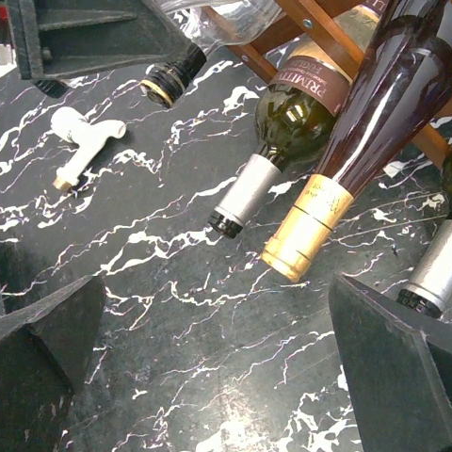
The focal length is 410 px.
Q1. Which side of the image, right or left, is nearer to the dark wine bottle at column 298, row 105?
A1. Right

Q2. Which direction, right or left as seen in the image, should the black cap at column 224, row 225 be nudged to get it closer to the dark wine bottle at column 298, row 105?
A2. Right

